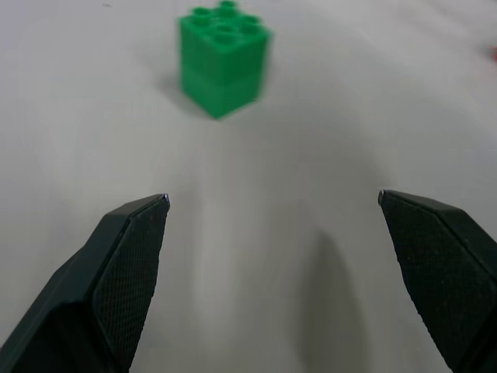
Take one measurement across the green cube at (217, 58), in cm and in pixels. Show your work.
Real size ≈ 4.5 cm
Edge pixels: (180, 60), (266, 57)
Apparent size = √((266 − 180)² + (60 − 57)²) = 86 px
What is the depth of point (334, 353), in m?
0.10
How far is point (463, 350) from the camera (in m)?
0.06
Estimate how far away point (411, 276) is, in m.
0.08
